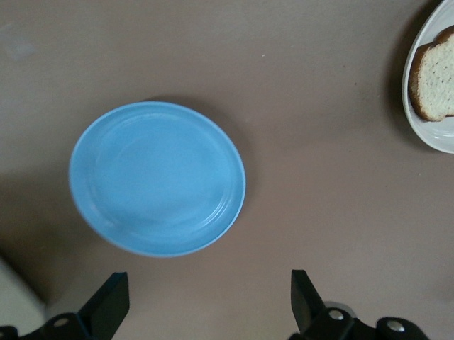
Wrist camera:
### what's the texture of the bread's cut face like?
porous, with little holes

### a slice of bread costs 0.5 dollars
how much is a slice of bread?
0.5 dollars

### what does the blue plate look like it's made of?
plastic

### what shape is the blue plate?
round

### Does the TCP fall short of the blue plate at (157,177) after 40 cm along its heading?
No.

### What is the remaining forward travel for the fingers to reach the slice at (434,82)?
14.9 cm.

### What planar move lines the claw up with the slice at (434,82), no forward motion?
23.6 cm right / 14.9 cm up.

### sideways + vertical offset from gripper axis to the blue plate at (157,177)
7.6 cm left / 4.2 cm up.

